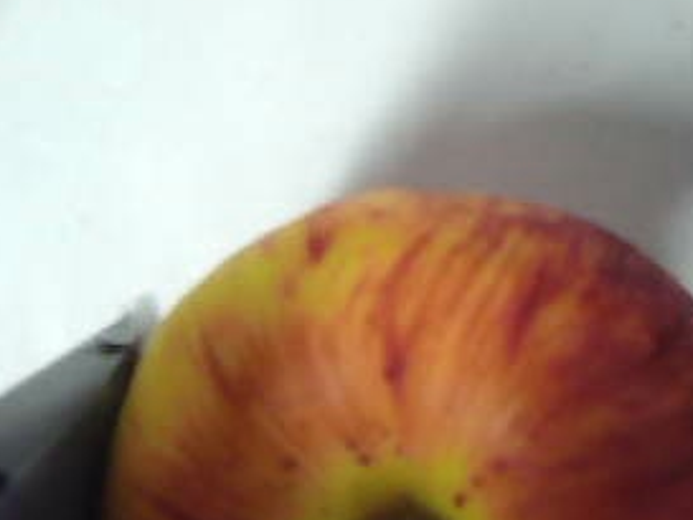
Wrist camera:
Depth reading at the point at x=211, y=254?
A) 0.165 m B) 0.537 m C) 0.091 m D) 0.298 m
A
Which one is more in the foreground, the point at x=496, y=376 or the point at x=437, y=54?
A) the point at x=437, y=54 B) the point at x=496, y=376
B
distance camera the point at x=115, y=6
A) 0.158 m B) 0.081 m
A
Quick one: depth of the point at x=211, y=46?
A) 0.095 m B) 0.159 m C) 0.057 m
B
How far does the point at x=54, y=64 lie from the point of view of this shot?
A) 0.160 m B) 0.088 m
A
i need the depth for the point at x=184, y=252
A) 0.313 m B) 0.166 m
B
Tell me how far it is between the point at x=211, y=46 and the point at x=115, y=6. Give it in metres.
0.014 m
